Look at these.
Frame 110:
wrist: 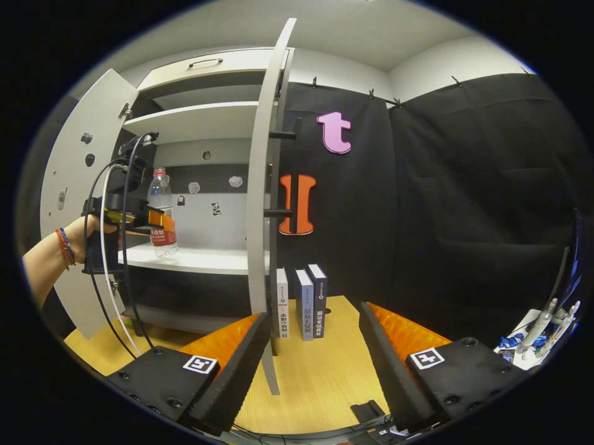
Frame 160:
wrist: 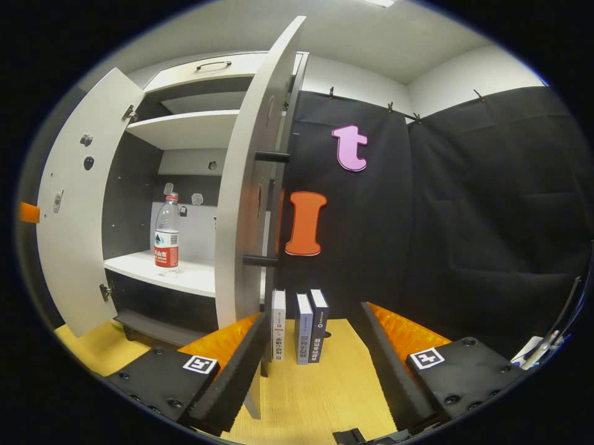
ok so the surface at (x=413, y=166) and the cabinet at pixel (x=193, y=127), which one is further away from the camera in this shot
The surface at (x=413, y=166)

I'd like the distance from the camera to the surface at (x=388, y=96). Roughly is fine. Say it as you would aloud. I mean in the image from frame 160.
One hundred three centimetres

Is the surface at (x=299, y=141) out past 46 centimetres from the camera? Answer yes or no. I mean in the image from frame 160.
Yes

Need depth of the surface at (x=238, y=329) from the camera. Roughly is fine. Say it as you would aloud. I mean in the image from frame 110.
Eleven centimetres

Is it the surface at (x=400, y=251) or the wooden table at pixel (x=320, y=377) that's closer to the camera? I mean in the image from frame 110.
The wooden table at pixel (x=320, y=377)

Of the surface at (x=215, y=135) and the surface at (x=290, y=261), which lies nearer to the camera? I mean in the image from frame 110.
The surface at (x=215, y=135)

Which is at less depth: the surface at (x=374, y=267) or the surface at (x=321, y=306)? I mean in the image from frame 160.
The surface at (x=321, y=306)

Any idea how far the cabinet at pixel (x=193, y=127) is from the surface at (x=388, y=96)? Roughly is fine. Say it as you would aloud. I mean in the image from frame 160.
One hundred thirty-one centimetres

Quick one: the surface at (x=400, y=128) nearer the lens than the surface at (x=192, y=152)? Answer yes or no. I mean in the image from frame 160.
No

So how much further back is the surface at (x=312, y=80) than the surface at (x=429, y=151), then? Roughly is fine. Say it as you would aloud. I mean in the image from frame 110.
Seventeen centimetres

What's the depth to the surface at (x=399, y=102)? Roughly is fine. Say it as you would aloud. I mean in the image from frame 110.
Eighty-nine centimetres

